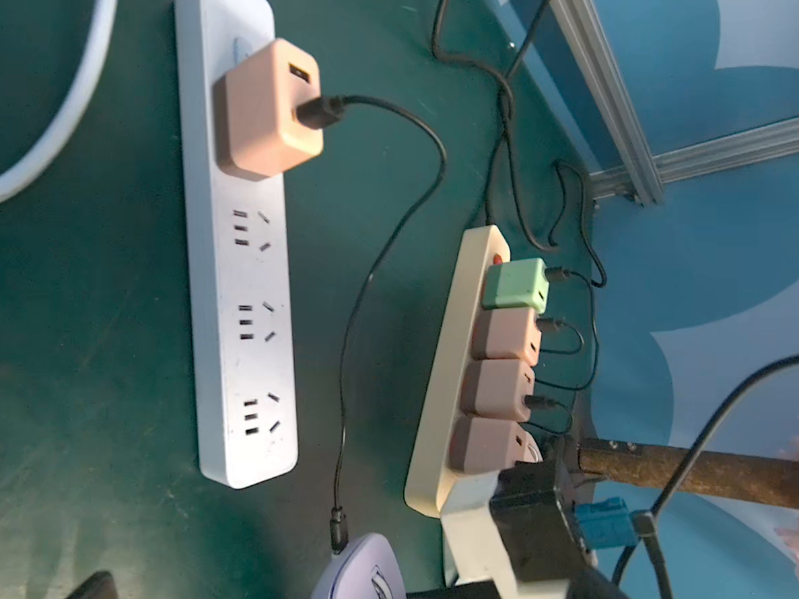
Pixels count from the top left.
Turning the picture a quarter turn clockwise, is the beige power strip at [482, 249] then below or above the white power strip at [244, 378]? Below.
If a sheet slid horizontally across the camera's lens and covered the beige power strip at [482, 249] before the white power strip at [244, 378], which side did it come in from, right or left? Right.
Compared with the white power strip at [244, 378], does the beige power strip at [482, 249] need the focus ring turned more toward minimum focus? No.
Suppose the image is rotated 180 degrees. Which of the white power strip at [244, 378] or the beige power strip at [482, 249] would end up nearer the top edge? The white power strip.
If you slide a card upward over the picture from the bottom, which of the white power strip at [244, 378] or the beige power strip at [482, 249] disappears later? The beige power strip.
